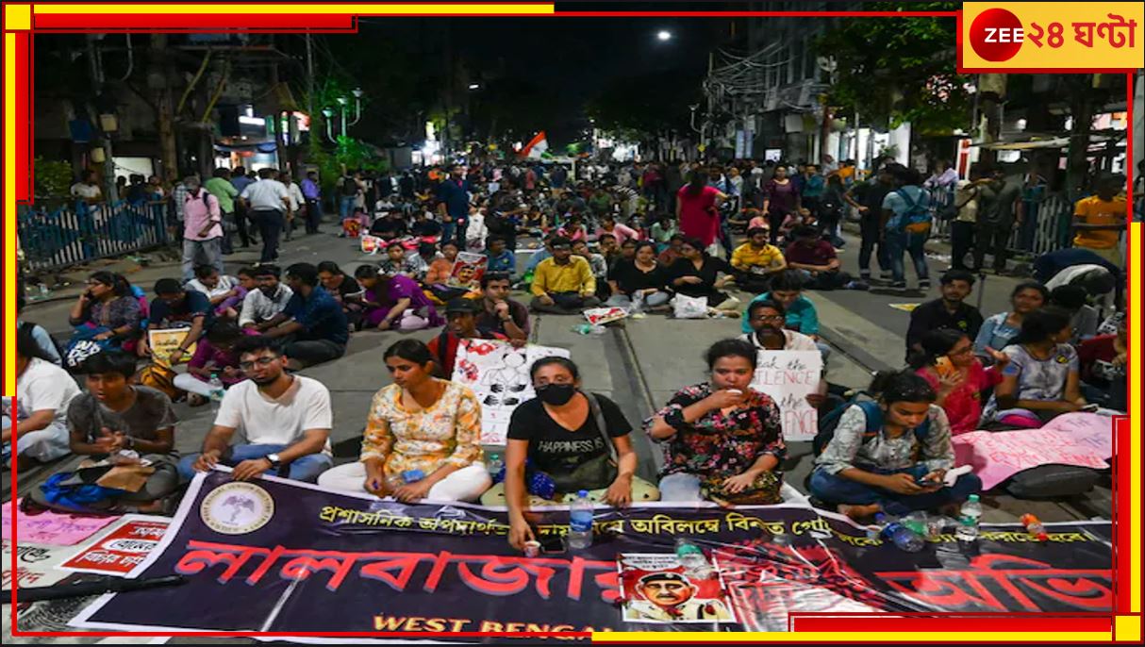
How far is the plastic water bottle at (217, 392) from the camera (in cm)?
697.1
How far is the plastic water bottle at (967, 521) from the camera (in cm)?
430.1
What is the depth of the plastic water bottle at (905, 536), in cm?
414.8
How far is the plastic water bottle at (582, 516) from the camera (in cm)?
408.2
